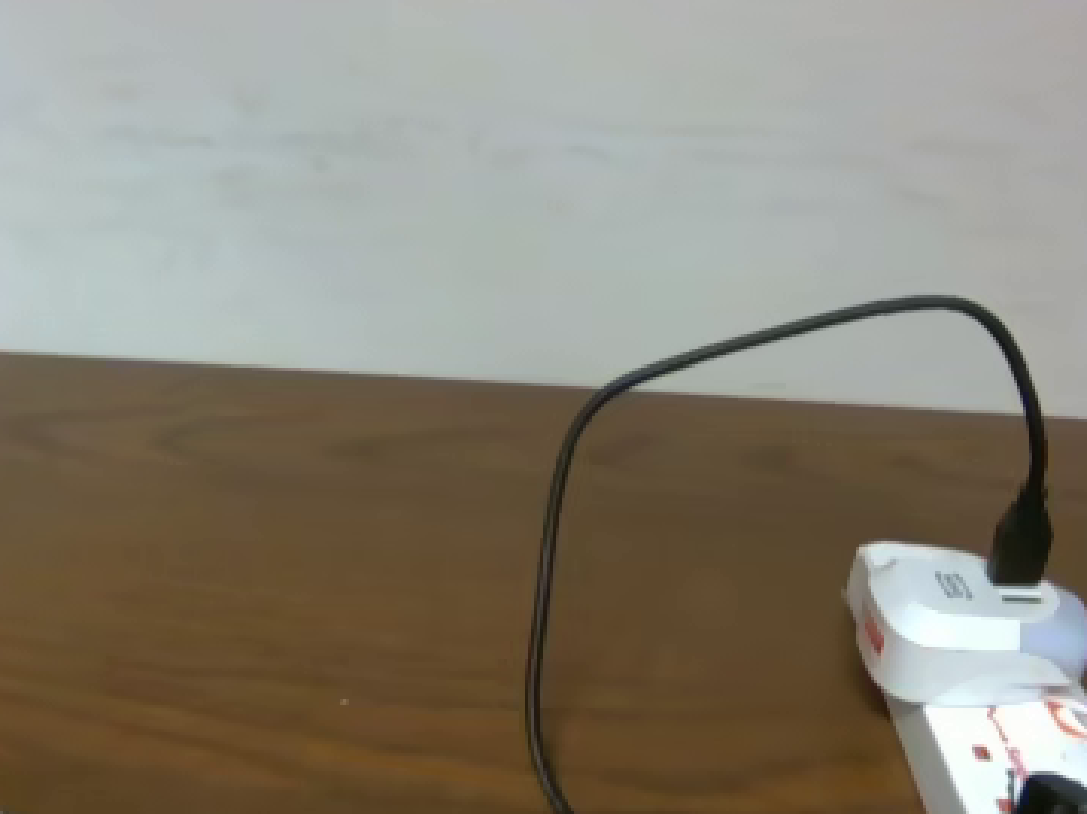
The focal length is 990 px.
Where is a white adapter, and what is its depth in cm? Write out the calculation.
Position in the image: (976, 648)
Opposite edges: (909, 759), (1081, 691)
Apparent span = √((1081 - 909)² + (759 - 691)²) = 185 px
Actual span ≈ 6.5 cm
Depth = focal length × actual span / apparent span = 990 × 6.5 / 185 = 34.8 cm
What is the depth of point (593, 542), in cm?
46.0
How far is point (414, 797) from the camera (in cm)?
32.6
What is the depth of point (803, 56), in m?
0.512
